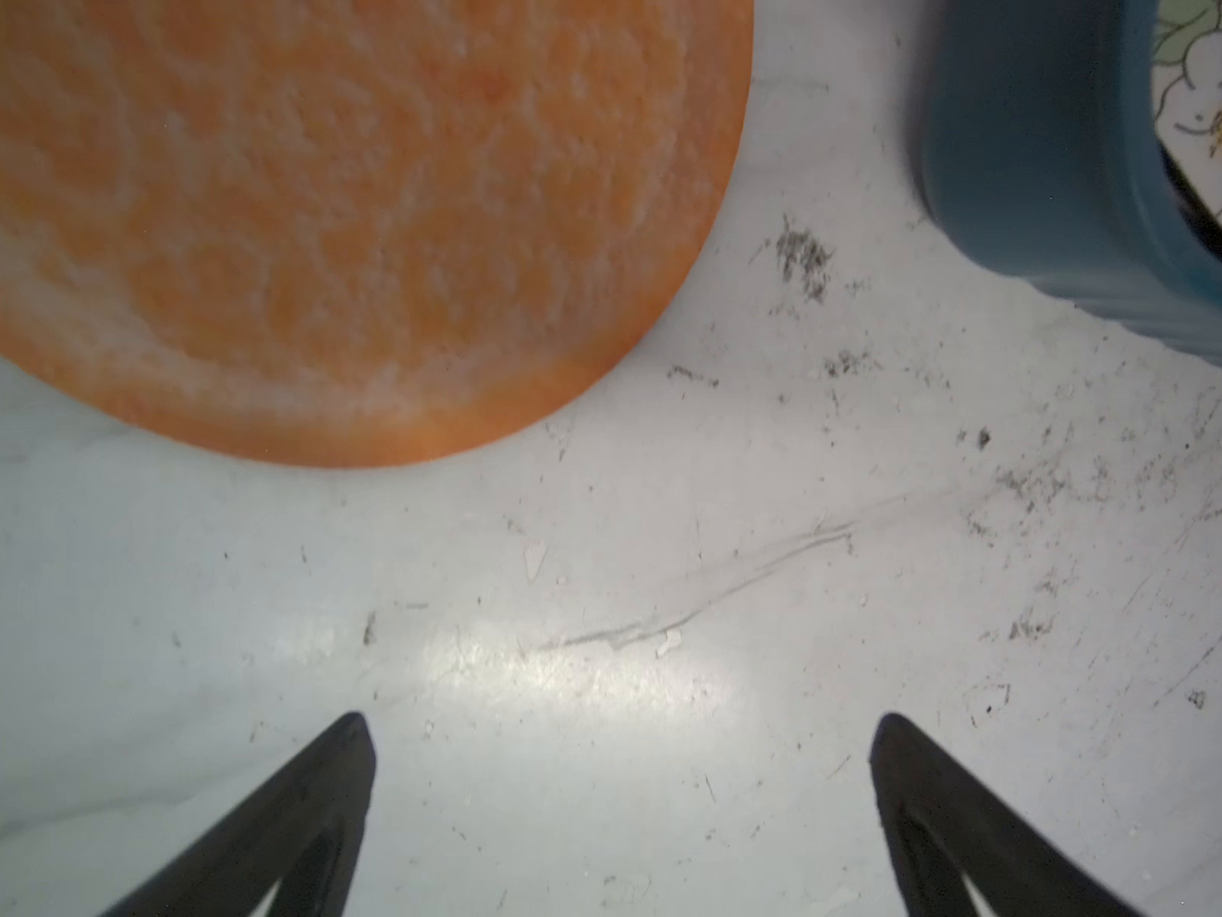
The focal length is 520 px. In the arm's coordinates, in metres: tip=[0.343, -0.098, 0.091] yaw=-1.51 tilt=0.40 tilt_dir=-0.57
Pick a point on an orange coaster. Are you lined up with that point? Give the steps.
Orange coaster: at (306, 222)
Where the gripper would land: (579, 587)
Error right in the image: about -0.065 m
Error up in the image: about 0.097 m
Image right, in the arm's axes = (cos(yaw), sin(yaw)) = (cos(-1.51), sin(-1.51)) = (0.061, -0.998)
Image up, in the arm's axes = (-sin(yaw), cos(yaw)) = (0.998, 0.061)
Move = error right * image right + error up * image up = -0.065 * (0.061, -0.998) + 0.097 * (0.998, 0.061) = (0.093, 0.071) m
Goal = tip + move = (0.343, -0.098) + (0.093, 0.071) = (0.436, -0.027) m
Distance to move = sqrt(0.093^2 + 0.071^2) = 0.117 m
Lined up (within 0.02 m)? 0.117 >= 0.02, so no
